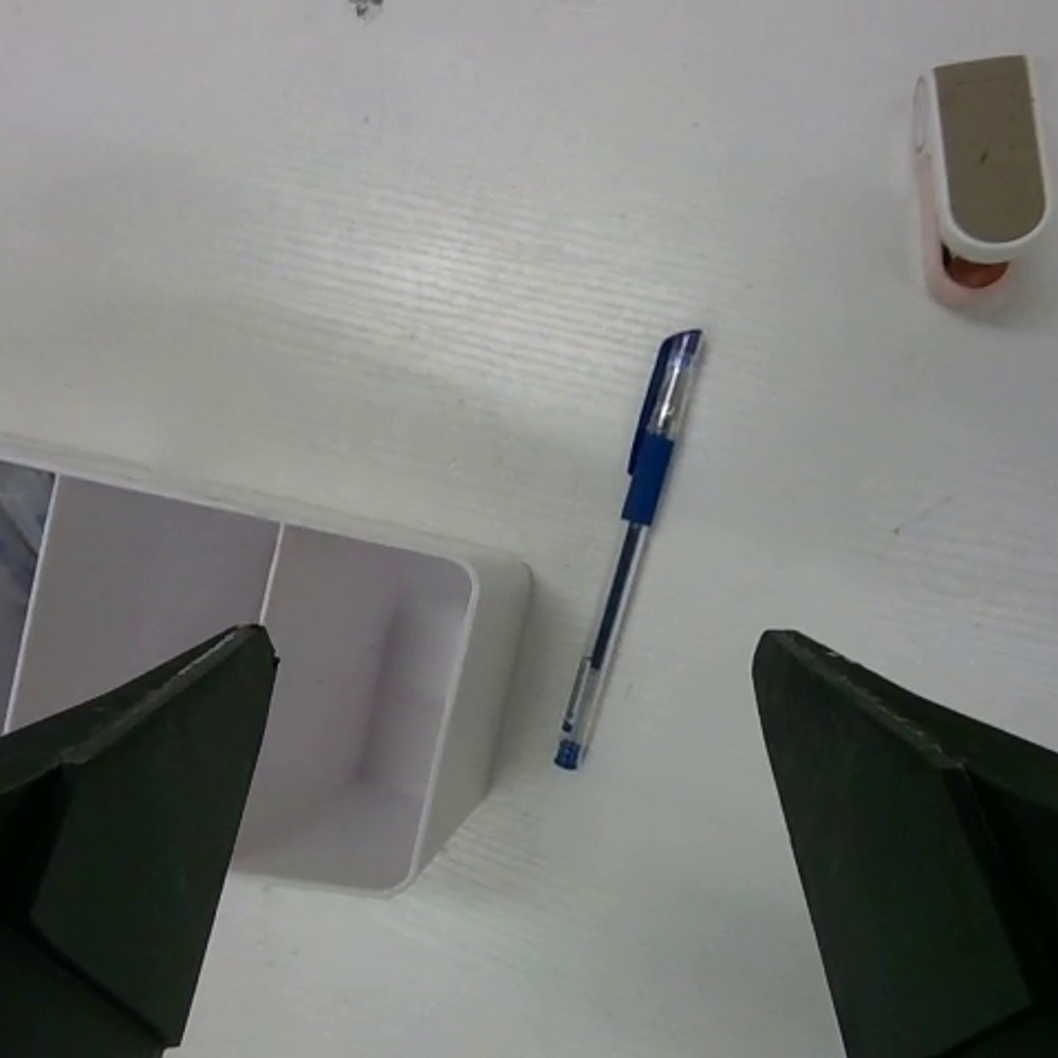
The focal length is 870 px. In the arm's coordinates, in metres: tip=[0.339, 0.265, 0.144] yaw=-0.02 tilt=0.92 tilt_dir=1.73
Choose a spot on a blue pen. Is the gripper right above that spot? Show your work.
Blue pen: at (624, 552)
Where the gripper would land: (614, 605)
Gap right in the image ≈ 0.004 m
Gap up in the image ≈ 0.017 m
Image right, in the arm's axes = (cos(yaw), sin(yaw)) = (cos(-0.02), sin(-0.02)) = (1.000, -0.020)
Image up, in the arm's axes = (-sin(yaw), cos(yaw)) = (0.020, 1.000)
Move = gap right × image right + gap up × image up = 0.004 × (1.000, -0.020) + 0.017 × (0.020, 1.000) = (0.004, 0.017) m
New position = tip + move = (0.339, 0.265) + (0.004, 0.017) = (0.343, 0.282) m
Length of the move = √(0.004² + 0.017²) = 0.017 m
Lined up (within 0.02 m)? 0.017 < 0.02, so yes
